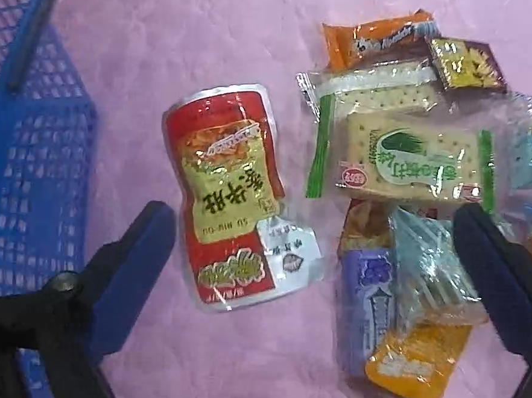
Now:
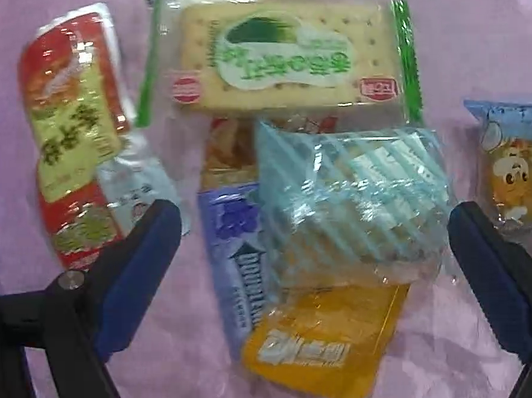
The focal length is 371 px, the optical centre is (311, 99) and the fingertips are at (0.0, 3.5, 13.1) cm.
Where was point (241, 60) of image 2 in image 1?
[391, 162]
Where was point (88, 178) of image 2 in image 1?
[249, 229]
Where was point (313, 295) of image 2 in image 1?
[417, 329]
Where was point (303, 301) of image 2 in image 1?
[412, 332]
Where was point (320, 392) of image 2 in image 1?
[412, 397]
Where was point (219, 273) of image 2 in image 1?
[358, 309]
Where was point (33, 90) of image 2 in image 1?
[194, 144]
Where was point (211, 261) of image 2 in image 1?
[352, 299]
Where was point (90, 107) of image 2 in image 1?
[257, 173]
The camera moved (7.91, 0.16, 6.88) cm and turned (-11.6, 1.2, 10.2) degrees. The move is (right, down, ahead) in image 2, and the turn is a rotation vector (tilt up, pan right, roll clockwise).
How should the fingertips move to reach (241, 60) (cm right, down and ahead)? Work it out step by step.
Match in image 1: (391, 162)
Lens distortion: small
Corrected for the turn = (391, 162) rotated by (11.6, -1.2, -10.2) degrees = (385, 72)
Shift in x = 385 - 241 = 144 px
Pixels from centre = 385 - 311 = 74 px
Depth = (focal length × move right - pixels from centre × move ahead) / shift = (371 × 7.91 - 74 × 6.88) / 144 = (2934.61 - 509.12) / 144 = 2425.49 / 144 = 16.8 cm
Right of the camera = (x - centre x) × depth / focal length = (241 - 311) × 16.8 / 371 = -3.2 cm
Down from the camera = (y - centre y) × depth / focal length = (60 - 99) × 16.8 / 371 = -1.8 cm
Offset = (right, down, depth) - fingertips = (-3.2, -1.8, 16.8) - (0.0, 3.5, 13.1) = (-3.2, -5.3, 3.7) cm
If I closed now, would that point be between the fingertips? no
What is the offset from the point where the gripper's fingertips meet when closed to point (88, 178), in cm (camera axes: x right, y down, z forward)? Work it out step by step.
Match in image 1: (249, 229)
Lens distortion: too large to triangulate
Depth ≈ 15.8 cm
Right of the camera ≈ -11.2 cm
Down from the camera ≈ 3.9 cm
Offset = (right, down, depth) - fingertips = (-11.2, 3.9, 15.8) - (0.0, 3.5, 13.1) = (-11.2, 0.4, 2.7) cm
If I closed now, would that point be between the fingertips? no
